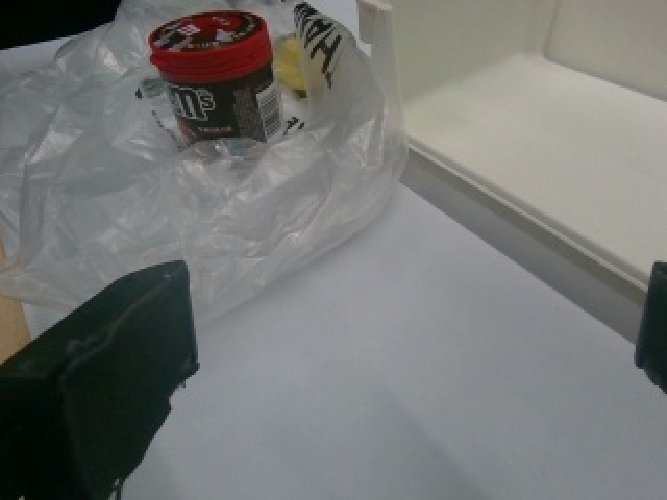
### I'm trying to tell which is farther from the camera, the spot at (203, 376) or the spot at (613, 230).
the spot at (613, 230)

### Straight-line distance, the small candy jar near (217, 78) to the white tray near (603, 136)?
236 millimetres

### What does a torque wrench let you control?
How tightly a bolt is turned.

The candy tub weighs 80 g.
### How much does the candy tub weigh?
The candy tub weighs 80 g.

### Looking at this photo, is the small candy jar near (217, 78) farther from the camera than the spot at (511, 401)?
yes

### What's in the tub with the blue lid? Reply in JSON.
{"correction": "The tub's lid is red, not blue", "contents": "probably M&M's, going by the label"}

### What's the distance from my viewpoint to the white tray near (603, 136)?
276 millimetres

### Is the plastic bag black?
No, it's clear.

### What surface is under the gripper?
A plain white surface.

